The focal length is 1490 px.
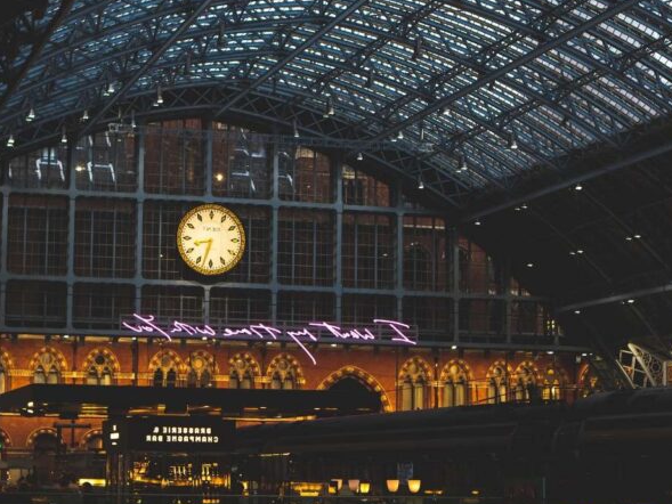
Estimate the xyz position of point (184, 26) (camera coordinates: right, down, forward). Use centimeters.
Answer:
(-553, -821, 5401)

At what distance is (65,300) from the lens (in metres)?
71.8

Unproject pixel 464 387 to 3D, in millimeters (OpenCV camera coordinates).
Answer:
(6771, 7100, 78318)

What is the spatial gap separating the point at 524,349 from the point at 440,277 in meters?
5.75

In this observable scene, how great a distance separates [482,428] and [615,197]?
29186mm

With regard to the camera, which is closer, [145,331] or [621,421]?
[621,421]

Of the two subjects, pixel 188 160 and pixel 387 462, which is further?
pixel 188 160

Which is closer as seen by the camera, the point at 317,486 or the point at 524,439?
the point at 524,439

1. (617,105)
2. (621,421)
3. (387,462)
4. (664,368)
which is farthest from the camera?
(664,368)

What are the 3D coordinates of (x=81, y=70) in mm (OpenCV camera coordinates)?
(-10542, -7539, 61413)

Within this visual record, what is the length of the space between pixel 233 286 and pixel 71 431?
10615 mm

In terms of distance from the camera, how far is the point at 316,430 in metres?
56.7

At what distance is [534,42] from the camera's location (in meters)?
61.5

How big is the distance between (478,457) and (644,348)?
35.1 metres

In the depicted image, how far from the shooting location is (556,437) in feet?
120

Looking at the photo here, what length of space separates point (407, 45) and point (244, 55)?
32.1 feet

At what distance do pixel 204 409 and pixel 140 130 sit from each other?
16.1 m

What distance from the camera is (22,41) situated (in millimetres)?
39430

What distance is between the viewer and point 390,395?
252 feet

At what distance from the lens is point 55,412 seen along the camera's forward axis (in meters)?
61.7

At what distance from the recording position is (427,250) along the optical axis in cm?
7725

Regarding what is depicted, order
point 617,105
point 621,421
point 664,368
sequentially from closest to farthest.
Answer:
point 621,421, point 617,105, point 664,368

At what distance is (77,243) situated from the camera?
72198 mm
